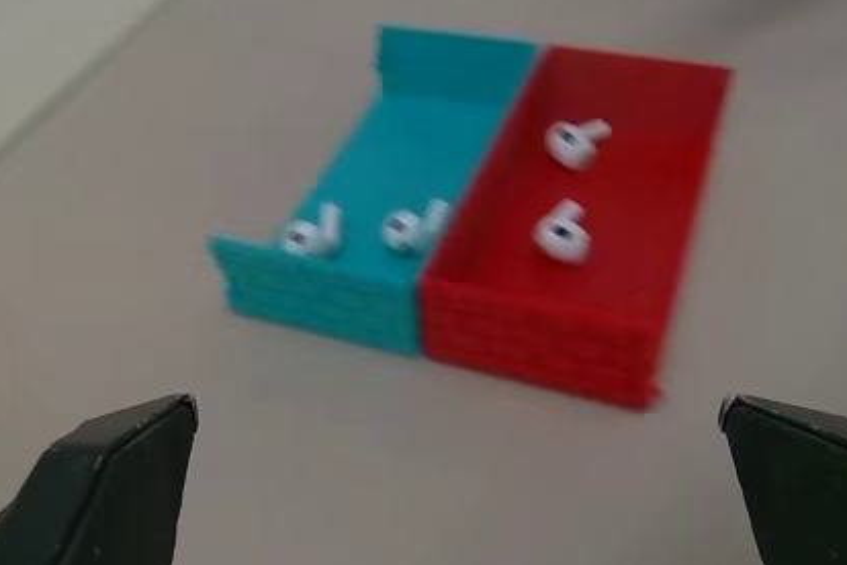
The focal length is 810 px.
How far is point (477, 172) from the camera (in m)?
0.274
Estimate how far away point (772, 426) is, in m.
0.092
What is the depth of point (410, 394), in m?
0.254
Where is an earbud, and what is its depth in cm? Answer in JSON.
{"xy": [561, 236], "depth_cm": 28.0}
